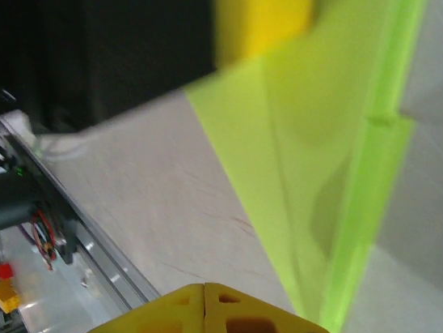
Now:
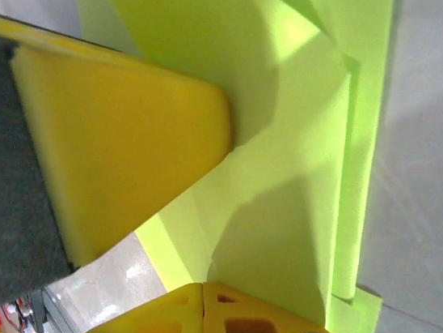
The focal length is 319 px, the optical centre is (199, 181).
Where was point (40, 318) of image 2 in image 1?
[71, 248]
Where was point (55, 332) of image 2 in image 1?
[85, 261]
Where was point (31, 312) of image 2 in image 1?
[64, 241]
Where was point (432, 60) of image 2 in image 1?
out of view
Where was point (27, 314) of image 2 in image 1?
[59, 243]
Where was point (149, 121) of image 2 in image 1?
out of view
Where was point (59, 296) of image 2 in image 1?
[98, 220]
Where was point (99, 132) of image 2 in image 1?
out of view
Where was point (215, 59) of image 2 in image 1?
out of view
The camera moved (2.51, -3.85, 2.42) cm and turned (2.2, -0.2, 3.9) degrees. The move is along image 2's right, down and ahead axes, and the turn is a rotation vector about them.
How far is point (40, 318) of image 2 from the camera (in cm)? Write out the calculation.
Match in image 1: (71, 248)
Lens distortion: small
Without the rotation = (71, 248) rotated by (-2.2, 0.2, -3.9) degrees = (76, 269)
Shift in y = 269 - 318 = -49 px
Pixels from centre = 269 - 181 = 88 px
Depth = (focal length * move down - pixels from centre * move ahead) / shift = (319 * (-3.85) - 88 * 2.42) / (-49) = (-1228.15 - 212.96) / (-49) = -1441.11 / (-49) = 29.4 cm
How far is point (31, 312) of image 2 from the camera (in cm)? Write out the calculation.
Match in image 1: (64, 241)
Lens distortion: small
Without the rotation = (64, 241) rotated by (-2.2, 0.2, -3.9) degrees = (69, 263)
Shift in y = 263 - 312 = -49 px
Pixels from centre = 263 - 181 = 82 px
Depth = (focal length * move down - pixels from centre * move ahead) / shift = (319 * (-3.85) - 82 * 2.42) / (-49) = (-1228.15 - 198.44) / (-49) = -1426.59 / (-49) = 29.1 cm
